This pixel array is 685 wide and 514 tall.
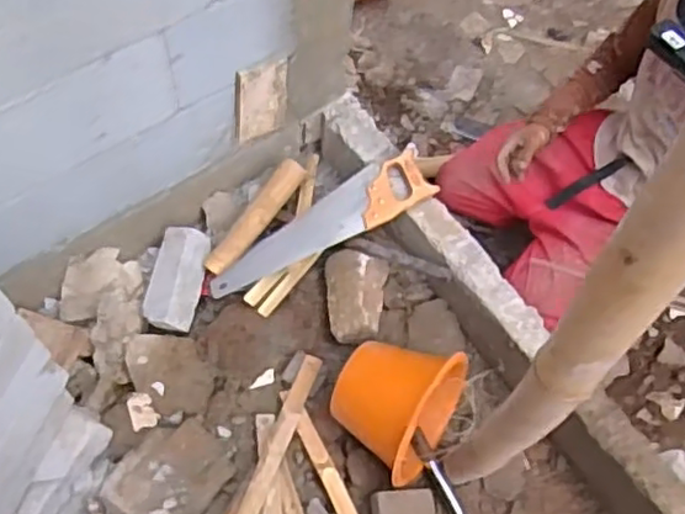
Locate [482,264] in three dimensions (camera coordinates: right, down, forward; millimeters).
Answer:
(262, 15, 1468)

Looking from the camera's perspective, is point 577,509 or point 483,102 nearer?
point 577,509

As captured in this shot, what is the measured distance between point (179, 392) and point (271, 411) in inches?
7.12

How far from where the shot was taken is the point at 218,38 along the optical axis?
125.8 centimetres

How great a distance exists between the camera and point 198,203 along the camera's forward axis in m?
1.58

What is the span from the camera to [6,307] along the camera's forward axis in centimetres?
97.1

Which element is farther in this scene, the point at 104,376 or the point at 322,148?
the point at 322,148

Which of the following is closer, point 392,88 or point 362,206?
point 362,206

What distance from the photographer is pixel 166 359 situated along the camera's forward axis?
1.47 m

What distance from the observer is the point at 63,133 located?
1.23 meters

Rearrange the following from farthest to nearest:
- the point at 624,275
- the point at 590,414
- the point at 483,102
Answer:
the point at 483,102 > the point at 590,414 > the point at 624,275

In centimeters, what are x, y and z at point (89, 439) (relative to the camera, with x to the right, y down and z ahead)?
(-43.5, 31.3, 131.2)

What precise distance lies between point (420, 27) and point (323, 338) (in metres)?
1.02

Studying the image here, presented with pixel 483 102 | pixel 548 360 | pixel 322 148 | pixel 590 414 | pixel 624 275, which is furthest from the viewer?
pixel 483 102

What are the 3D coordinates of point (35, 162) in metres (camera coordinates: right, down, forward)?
(-0.490, -0.151, 1.232)

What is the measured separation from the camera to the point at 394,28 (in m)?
2.13

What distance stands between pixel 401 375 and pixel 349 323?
0.21 metres

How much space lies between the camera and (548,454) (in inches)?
56.44

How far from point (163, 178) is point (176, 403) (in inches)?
16.66

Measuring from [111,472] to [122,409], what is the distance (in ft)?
0.48

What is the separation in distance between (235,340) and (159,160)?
37.3cm

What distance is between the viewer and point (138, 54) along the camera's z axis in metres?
1.19

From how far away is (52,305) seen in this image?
1507 mm
